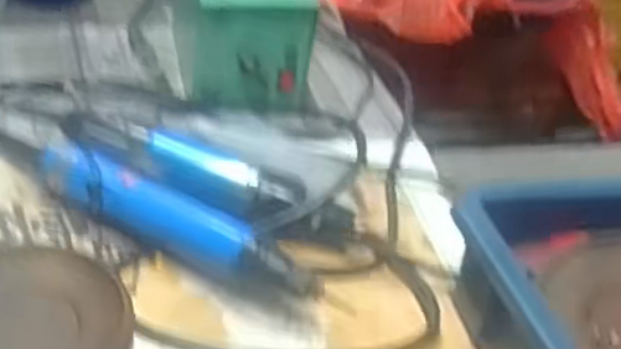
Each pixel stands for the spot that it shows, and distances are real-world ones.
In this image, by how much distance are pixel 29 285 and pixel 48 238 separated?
0.208ft

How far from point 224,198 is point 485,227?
16.6cm

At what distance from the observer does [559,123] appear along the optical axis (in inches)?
61.69

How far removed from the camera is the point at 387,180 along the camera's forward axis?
66.2 centimetres

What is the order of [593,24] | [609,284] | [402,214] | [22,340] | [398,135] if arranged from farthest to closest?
[593,24], [398,135], [402,214], [609,284], [22,340]

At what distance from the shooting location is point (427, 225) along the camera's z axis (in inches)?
25.04

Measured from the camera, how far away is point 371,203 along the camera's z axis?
25.18 inches

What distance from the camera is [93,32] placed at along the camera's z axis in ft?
2.567

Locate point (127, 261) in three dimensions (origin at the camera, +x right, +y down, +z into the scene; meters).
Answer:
(-0.117, 0.056, 0.547)

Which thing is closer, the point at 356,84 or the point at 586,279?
the point at 586,279

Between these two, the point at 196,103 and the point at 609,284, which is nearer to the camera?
the point at 609,284

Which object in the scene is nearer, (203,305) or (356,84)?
(203,305)

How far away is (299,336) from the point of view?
51.9cm

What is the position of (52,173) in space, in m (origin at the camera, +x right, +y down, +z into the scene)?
(-0.171, -0.001, 0.565)

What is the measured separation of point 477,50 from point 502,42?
2.6 centimetres

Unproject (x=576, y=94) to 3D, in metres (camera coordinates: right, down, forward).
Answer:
(0.279, -0.083, 0.993)

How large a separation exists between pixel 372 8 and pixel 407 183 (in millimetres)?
276

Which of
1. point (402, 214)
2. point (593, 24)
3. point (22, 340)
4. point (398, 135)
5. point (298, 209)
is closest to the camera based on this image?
point (22, 340)

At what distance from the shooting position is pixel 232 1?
645mm

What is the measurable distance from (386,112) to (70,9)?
1.023 ft

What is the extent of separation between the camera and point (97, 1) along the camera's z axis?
2.703 feet

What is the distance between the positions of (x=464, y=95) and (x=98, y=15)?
41.8cm

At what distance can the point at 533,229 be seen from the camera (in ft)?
1.937
